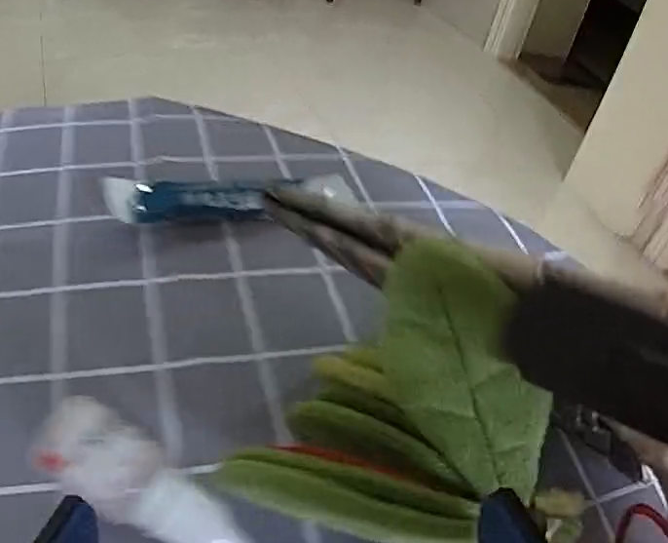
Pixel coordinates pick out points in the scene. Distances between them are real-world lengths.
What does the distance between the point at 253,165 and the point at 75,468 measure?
17.2cm

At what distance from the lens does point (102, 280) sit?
0.20 metres

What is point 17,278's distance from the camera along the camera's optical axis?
0.629 feet

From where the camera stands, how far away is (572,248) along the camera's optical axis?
1.57 meters

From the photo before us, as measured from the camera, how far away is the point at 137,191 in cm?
22.2

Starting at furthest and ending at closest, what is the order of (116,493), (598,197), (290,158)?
(598,197) → (290,158) → (116,493)

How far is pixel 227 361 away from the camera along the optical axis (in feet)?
0.62

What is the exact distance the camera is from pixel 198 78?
1.80 meters

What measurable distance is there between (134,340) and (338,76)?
195.2 cm

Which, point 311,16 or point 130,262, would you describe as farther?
point 311,16

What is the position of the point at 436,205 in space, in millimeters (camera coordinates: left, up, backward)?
(-48, 31, -277)

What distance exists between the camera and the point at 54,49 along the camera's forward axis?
182.1cm

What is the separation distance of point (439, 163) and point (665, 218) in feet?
2.26

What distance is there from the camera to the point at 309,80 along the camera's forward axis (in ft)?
6.36

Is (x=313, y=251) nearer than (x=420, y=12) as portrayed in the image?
Yes

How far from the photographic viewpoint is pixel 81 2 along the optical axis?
2.18 m

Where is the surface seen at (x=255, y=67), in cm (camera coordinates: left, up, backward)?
(25.3, 69.3, -194.0)

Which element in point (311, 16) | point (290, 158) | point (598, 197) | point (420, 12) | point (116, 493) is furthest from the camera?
point (420, 12)

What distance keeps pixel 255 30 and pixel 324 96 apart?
1.800 ft

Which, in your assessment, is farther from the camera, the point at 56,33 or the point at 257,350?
the point at 56,33

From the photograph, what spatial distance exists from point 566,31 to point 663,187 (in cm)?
150.8

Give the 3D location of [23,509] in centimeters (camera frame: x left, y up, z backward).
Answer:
(8.2, -6.2, -13.5)

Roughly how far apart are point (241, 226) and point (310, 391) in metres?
0.08
